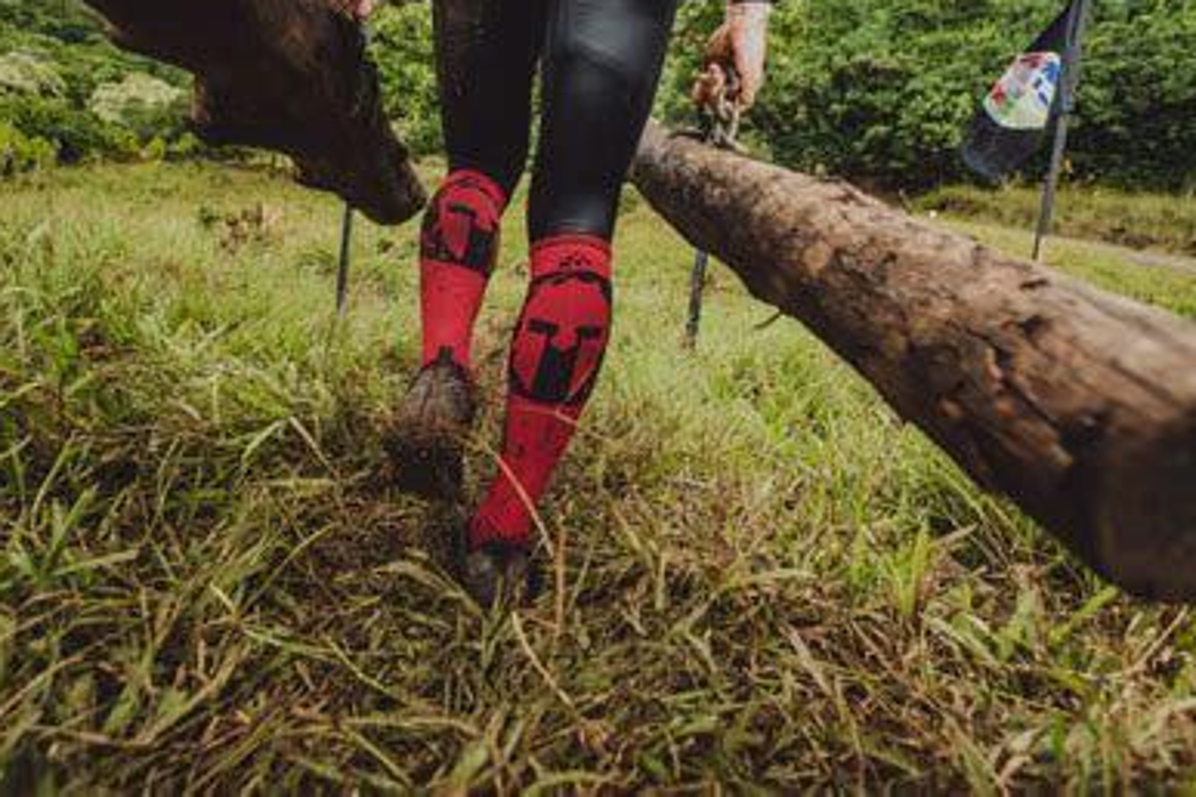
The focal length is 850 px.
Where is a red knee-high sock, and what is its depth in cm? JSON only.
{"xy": [548, 378], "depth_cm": 104.4}
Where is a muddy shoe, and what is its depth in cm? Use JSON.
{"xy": [434, 430], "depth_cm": 100.4}
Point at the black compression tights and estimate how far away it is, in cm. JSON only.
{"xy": [557, 1], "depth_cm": 111.8}
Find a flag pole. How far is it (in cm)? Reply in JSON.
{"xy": [350, 214], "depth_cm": 262.4}
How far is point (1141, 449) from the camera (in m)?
0.58
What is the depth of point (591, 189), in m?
1.12
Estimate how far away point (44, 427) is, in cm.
105.4
